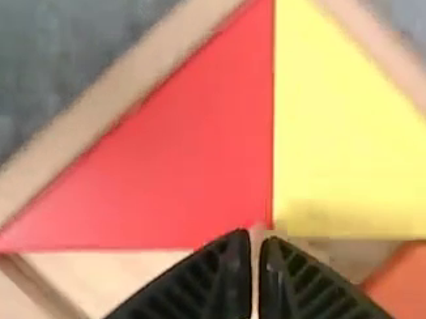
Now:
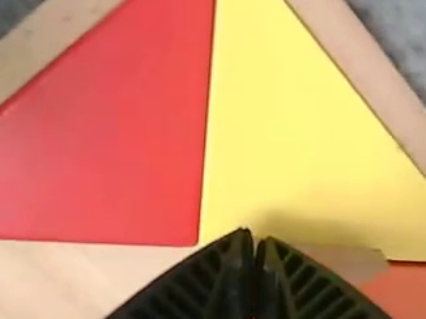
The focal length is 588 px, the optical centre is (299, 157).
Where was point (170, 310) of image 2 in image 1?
on the gripper
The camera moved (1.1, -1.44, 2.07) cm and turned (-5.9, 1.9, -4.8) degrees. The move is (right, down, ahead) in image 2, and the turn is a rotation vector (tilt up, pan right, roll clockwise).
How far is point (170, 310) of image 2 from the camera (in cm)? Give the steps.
Match in image 1: it moves with the camera, so can't triangulate
Estimated depth ≈ 10.1 cm
